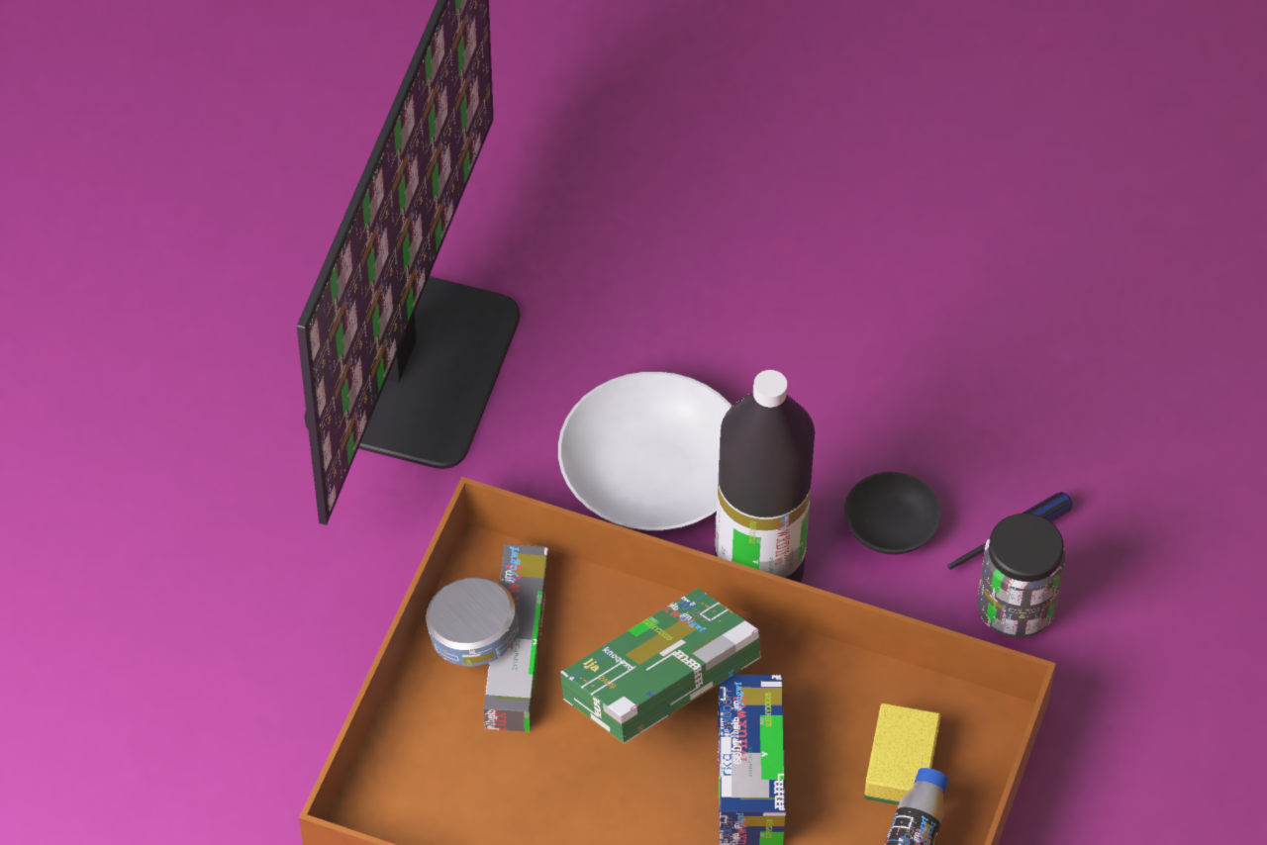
depth of the box @ (x=751, y=760)
(Unit: metres)
Answer: 3.53
distance camera the bowl @ (x=892, y=513)
(Unit: metres)
Answer: 3.77
Camera-to-jar @ (x=1021, y=575) range, in metres?
Answer: 3.60
Please report the distance between the lens and the point at (x=1023, y=519). (Unit: metres)
Answer: 3.63
